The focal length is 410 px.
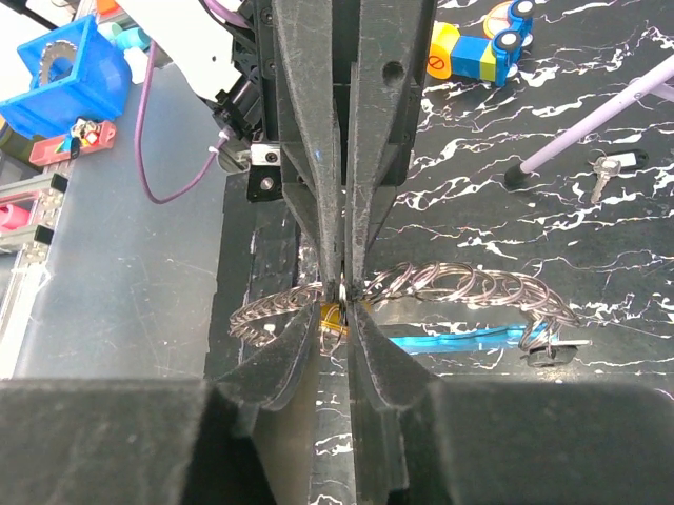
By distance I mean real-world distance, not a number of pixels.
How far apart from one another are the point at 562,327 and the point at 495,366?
76 millimetres

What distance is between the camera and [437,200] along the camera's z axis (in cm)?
49.8

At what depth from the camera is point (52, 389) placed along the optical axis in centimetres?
3.3

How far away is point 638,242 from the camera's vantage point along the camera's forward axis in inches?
15.94

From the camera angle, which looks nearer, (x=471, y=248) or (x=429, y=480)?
(x=429, y=480)

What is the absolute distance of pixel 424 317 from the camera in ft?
1.500

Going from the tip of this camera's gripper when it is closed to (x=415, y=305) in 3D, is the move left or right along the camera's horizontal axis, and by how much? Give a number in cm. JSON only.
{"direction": "right", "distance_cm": 8.9}

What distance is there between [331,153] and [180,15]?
37.2 centimetres

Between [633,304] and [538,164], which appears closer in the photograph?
[633,304]

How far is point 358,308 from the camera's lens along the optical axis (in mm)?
135

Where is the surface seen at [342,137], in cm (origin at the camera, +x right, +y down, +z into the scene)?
(0.2, -4.5, 15.4)

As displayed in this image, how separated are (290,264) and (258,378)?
1.546ft

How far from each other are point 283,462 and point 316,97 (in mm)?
119

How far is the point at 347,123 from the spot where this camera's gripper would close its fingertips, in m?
0.070

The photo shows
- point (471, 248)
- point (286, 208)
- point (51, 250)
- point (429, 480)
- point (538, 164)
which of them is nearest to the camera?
point (429, 480)

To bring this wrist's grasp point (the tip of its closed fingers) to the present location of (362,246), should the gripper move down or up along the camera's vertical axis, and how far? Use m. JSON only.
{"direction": "up", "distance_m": 0.023}

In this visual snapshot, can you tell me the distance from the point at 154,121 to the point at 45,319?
393 millimetres

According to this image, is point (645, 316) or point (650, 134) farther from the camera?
point (650, 134)

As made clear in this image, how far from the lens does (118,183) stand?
73.5 cm

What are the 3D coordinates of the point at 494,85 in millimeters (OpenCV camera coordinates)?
(200, -218, 523)

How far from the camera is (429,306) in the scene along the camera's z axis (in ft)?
1.506

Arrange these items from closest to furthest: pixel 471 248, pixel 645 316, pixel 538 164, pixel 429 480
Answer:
pixel 429 480, pixel 645 316, pixel 538 164, pixel 471 248

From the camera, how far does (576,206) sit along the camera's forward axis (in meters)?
0.438

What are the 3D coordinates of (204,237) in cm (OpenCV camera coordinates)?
(-19.8, -2.9, 61.5)

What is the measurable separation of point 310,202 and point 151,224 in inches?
22.27

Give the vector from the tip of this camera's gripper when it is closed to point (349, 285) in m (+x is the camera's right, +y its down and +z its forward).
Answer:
(0.005, -0.010, -0.006)

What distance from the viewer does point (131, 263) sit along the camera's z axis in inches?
25.79
